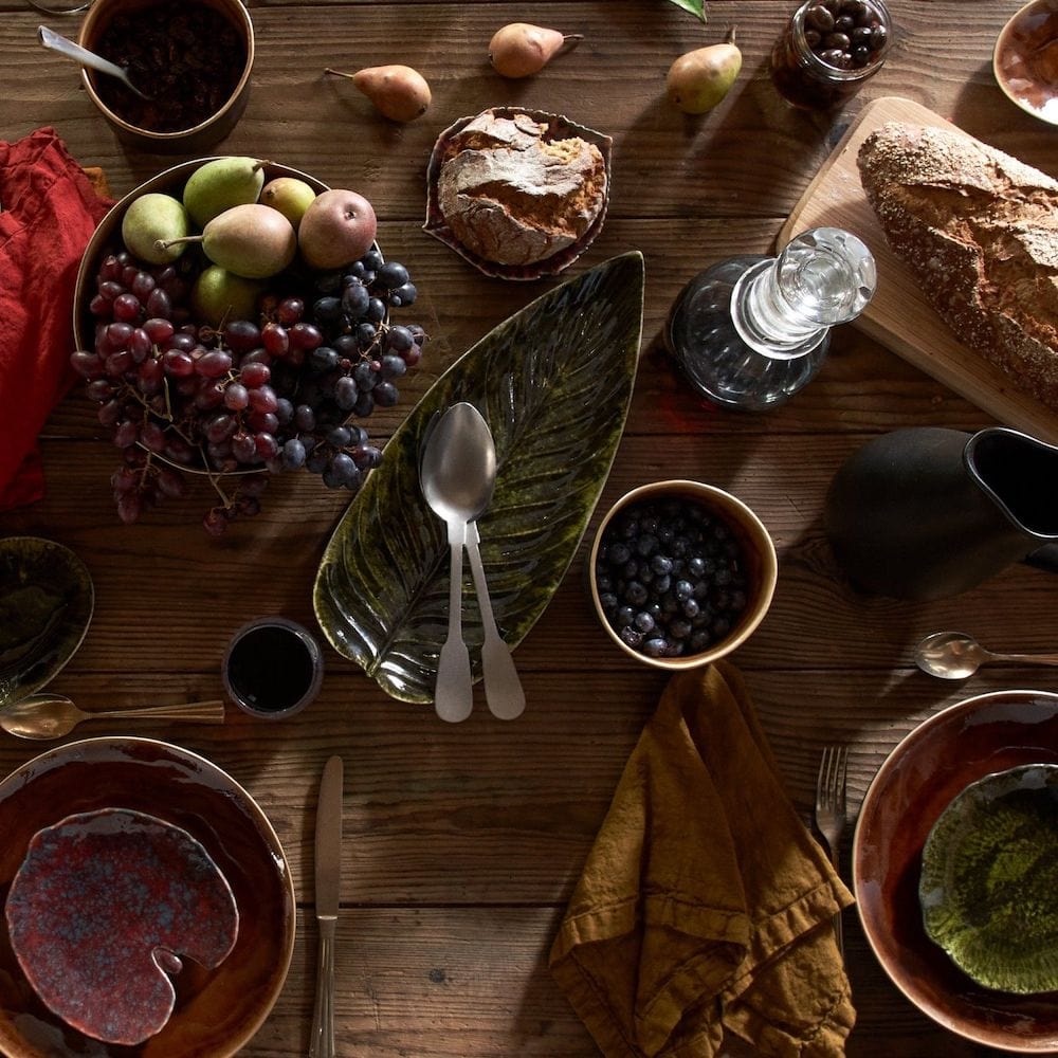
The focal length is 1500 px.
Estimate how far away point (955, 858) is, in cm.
108.4
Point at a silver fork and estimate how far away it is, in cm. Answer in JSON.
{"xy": [833, 809], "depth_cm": 109.9}
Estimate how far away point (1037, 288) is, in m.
1.055
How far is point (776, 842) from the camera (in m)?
1.075
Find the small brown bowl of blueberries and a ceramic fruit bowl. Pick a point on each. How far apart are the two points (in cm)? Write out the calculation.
Small brown bowl of blueberries: at (681, 573), depth ≈ 107.5 cm
Ceramic fruit bowl: at (237, 347), depth ≈ 98.4 cm
Offset in the image plane ≈ 33.7 cm
Depth offset = 107.5 - 98.4 = 9.1 cm
Total distance = √(offset in the image plane² + depth offset²) = √(33.7² + 9.1²) = 34.9 cm
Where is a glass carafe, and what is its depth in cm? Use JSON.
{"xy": [769, 316], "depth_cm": 103.2}
